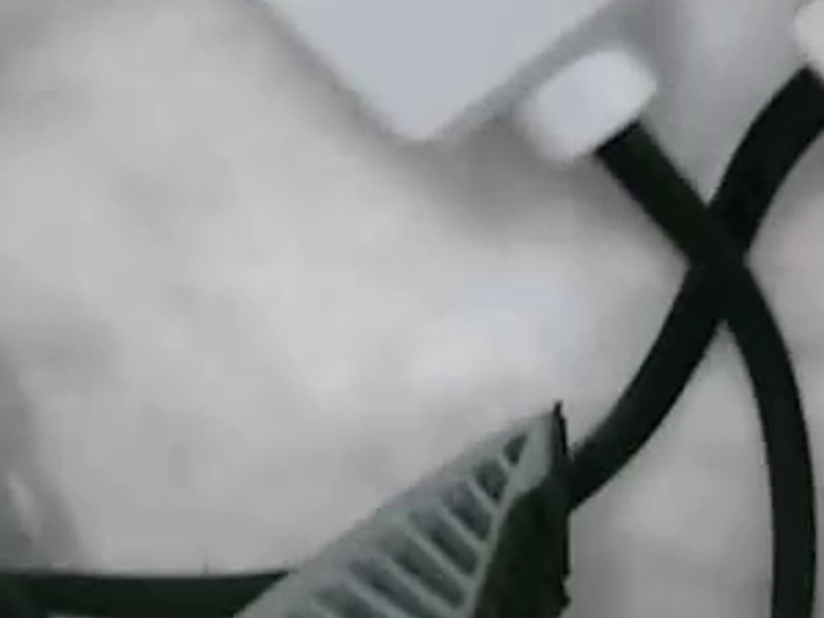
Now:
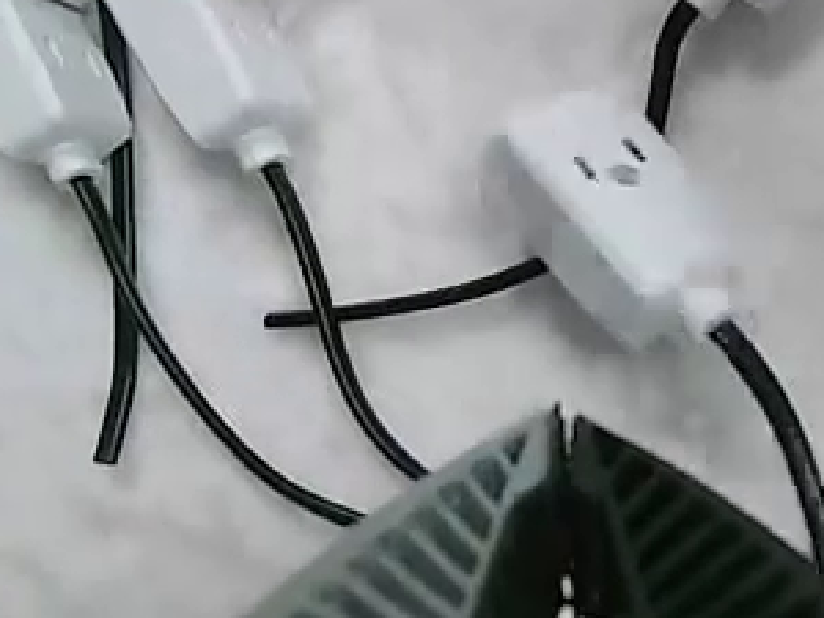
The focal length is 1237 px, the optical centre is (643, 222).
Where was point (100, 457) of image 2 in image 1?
out of view
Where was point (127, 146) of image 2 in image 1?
out of view
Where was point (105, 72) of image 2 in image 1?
out of view
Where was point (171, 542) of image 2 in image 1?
out of view
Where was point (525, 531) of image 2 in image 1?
on the gripper
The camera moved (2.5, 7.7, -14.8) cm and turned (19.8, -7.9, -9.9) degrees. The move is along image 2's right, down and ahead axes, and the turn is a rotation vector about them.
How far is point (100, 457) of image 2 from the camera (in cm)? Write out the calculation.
Match in image 1: out of view, so can't triangulate
Depth ~ 28.1 cm
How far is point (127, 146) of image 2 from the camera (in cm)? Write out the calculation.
Match in image 1: out of view, so can't triangulate
Depth ~ 28.8 cm
